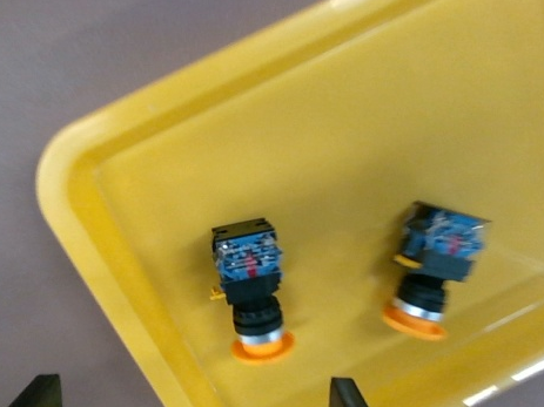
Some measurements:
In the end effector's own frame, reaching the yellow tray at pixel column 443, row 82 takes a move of 136 mm to the right, 129 mm up and 115 mm forward.
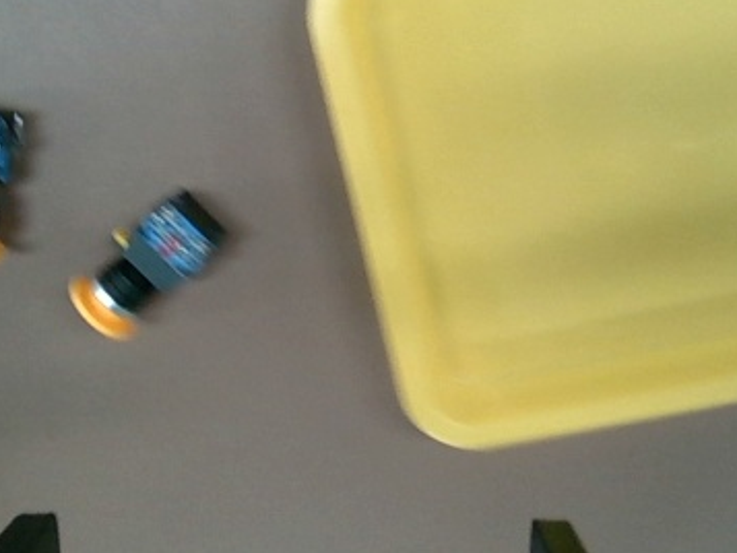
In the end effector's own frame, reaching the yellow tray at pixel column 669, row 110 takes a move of 167 mm to the right, 100 mm up and 239 mm forward.
